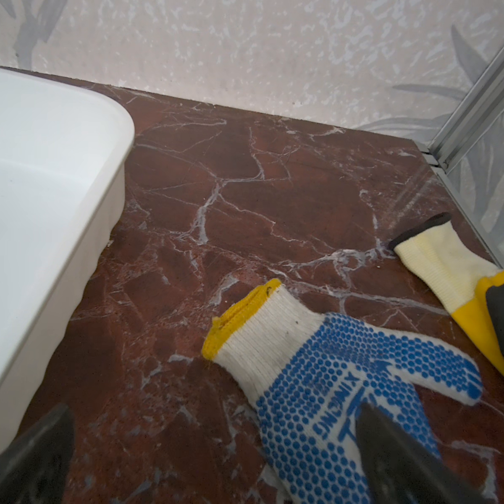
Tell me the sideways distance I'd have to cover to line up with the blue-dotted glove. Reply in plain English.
Best guess: 2.2 inches right.

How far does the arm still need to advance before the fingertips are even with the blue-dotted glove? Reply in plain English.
I'd say 2.5 inches.

